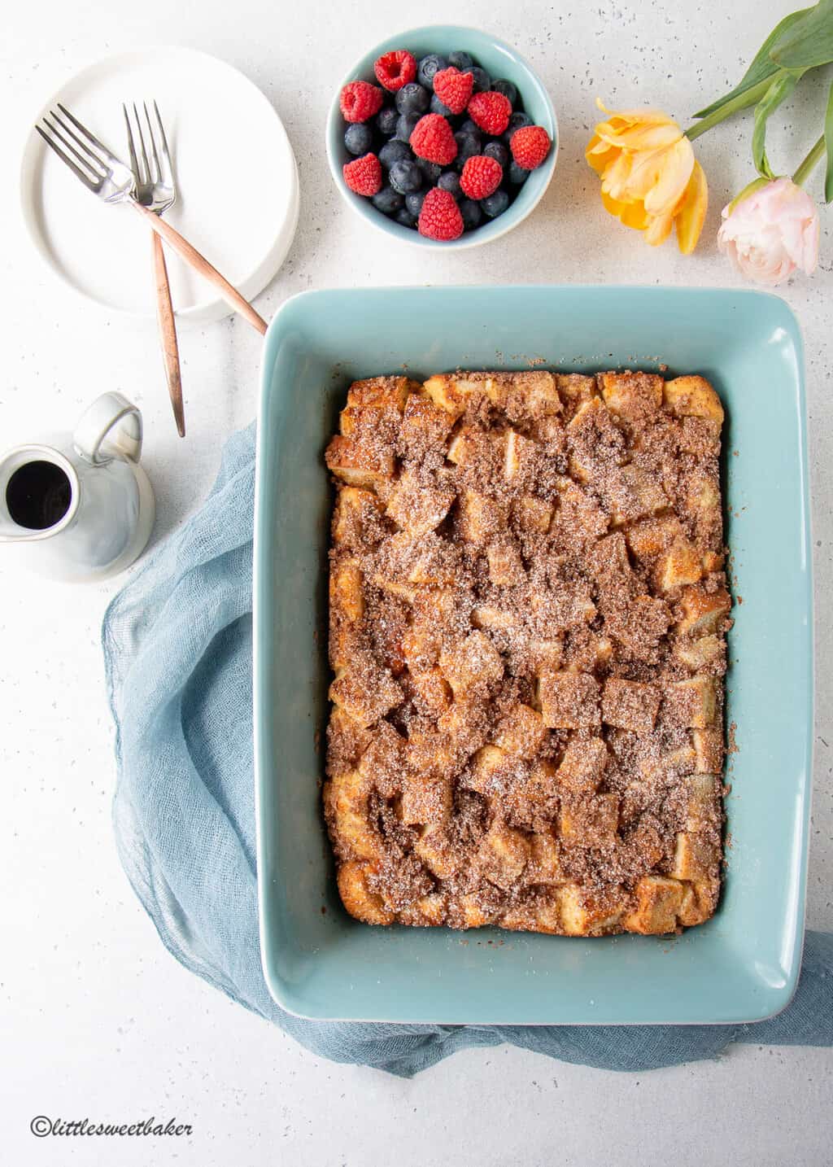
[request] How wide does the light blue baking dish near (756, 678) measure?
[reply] around 0.273 m
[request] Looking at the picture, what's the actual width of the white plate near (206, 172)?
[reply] around 0.162 m
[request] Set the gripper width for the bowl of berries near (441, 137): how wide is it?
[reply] around 0.119 m
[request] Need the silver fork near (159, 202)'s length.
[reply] around 0.191 m
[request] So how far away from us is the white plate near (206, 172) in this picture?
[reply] around 0.703 m
